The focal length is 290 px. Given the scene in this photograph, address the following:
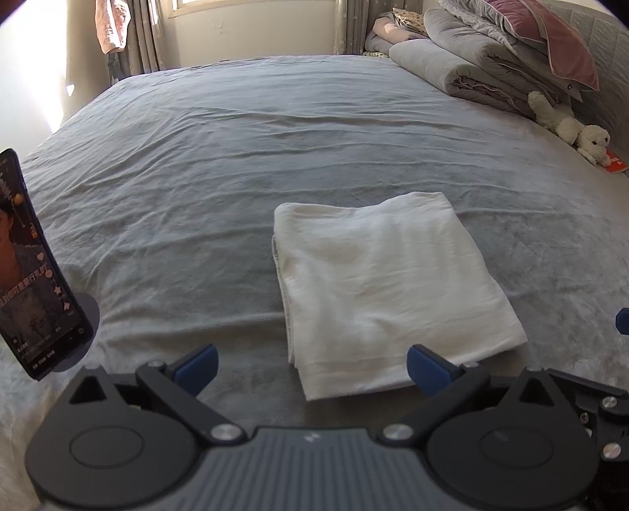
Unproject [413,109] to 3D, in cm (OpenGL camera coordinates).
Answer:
(22.4, 37.3, -55.3)

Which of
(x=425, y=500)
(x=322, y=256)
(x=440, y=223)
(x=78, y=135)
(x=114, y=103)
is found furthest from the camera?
(x=114, y=103)

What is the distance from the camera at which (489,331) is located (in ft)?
0.594

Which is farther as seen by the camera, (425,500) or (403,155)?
(403,155)

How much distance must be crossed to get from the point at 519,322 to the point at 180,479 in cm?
24.0

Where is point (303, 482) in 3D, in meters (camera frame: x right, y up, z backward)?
(-0.002, -0.038, -0.045)

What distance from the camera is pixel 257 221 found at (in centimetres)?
27.8

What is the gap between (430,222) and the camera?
0.830 ft

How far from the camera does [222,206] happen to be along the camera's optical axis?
0.295 metres

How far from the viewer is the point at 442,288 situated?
0.669ft

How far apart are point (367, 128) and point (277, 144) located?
16.7 cm

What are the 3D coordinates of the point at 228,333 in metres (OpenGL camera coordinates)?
(-0.059, -0.039, -0.197)

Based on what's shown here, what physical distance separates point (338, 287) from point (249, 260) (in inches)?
3.38

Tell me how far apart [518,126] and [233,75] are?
36.72 inches

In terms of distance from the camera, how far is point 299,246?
0.216 meters

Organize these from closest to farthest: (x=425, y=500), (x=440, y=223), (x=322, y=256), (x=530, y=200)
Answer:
(x=425, y=500) → (x=322, y=256) → (x=440, y=223) → (x=530, y=200)

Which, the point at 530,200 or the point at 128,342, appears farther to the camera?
the point at 530,200

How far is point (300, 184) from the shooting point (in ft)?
1.069

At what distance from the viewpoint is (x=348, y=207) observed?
27.5cm

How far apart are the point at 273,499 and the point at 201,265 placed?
0.221 metres

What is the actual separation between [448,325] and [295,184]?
22.8 cm

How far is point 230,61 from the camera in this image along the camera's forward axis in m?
1.110

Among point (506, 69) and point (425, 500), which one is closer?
point (425, 500)
